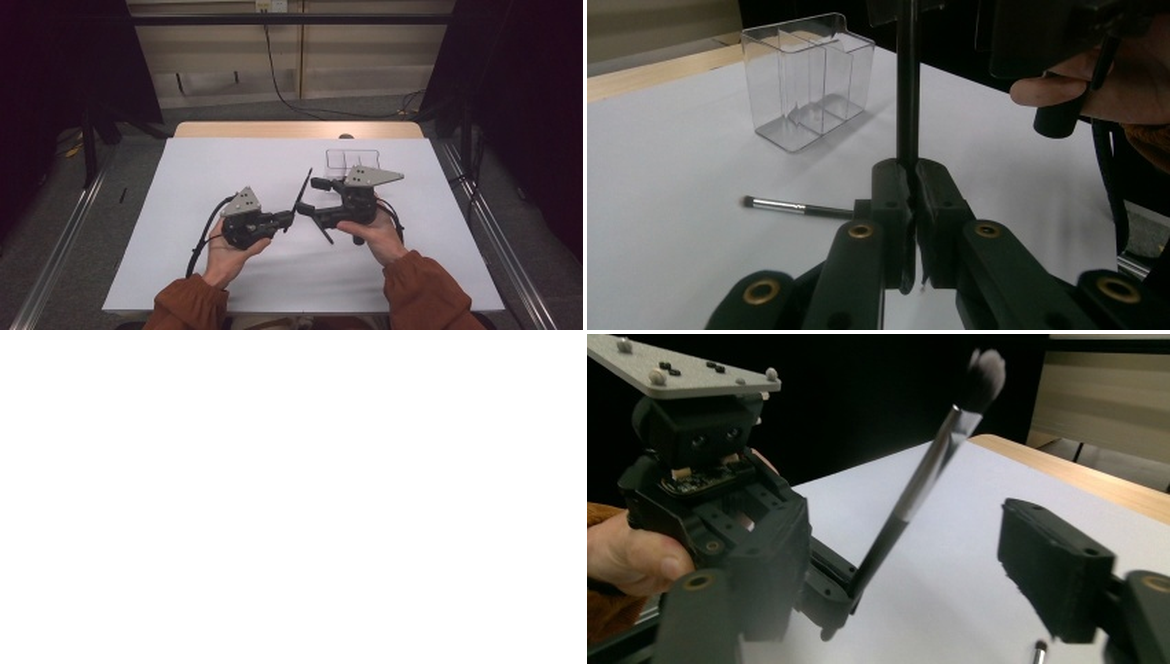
[INFO] the brush handle @ (x=911, y=505) distance from lens: 4 inches.
[INFO] camera range to the spot at (x=1166, y=477): 58 inches.
[INFO] measured depth of the spot at (x=1056, y=629): 3 inches.
[INFO] the spot at (x=660, y=510) depth estimate: 5 inches.
[INFO] dist the spot at (x=1138, y=389) to the brush handle @ (x=911, y=505): 60 inches.
[INFO] the spot at (x=660, y=510) distance from the spot at (x=1056, y=629): 6 inches.
[INFO] more distant of the spot at (x=1138, y=389) / the spot at (x=684, y=462): The spot at (x=1138, y=389).
